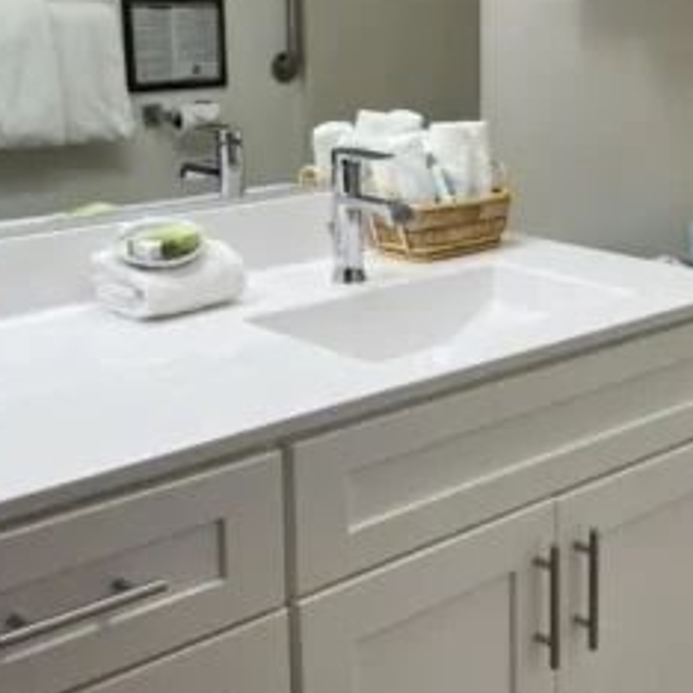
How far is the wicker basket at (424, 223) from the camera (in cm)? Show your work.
Edges: (297, 183), (509, 184)
True size ≈ 30.5 cm
Apparent size = √((509 − 297)² + (184 − 183)²) = 212 px
Focal length ≈ 1320 px
Distance from the camera = focal length × true size / apparent size = 1320 × 30.5 / 212 = 189.9 cm
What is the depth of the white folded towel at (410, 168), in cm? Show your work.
Edges: (408, 133), (408, 205)
True size ≈ 10.5 cm
Apparent size = 205 − 133 = 72 px
Distance from the camera = focal length × true size / apparent size = 1320 × 10.5 / 72 = 192.5 cm
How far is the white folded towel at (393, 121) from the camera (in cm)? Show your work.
Edges: (353, 123), (424, 122)
True size ≈ 10.6 cm
Apparent size = √((424 − 353)² + (123 − 122)²) = 71 px
Distance from the camera = focal length × true size / apparent size = 1320 × 10.6 / 71 = 197.1 cm
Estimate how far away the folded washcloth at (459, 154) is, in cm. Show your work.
Edges: (459, 120), (459, 197)
True size ≈ 11.2 cm
Apparent size = 197 − 120 = 77 px
Distance from the camera = focal length × true size / apparent size = 1320 × 11.2 / 77 = 192.0 cm
